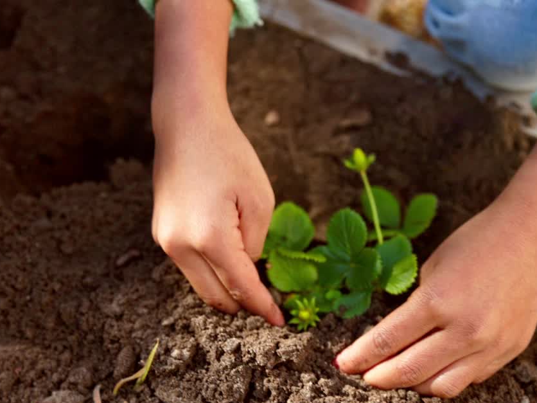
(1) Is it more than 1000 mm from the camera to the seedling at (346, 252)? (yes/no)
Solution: No.
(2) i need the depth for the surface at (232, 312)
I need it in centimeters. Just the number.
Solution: 66.0
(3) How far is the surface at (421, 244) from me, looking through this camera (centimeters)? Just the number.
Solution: 74.2
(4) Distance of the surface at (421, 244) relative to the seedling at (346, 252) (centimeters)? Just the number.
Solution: 7.8
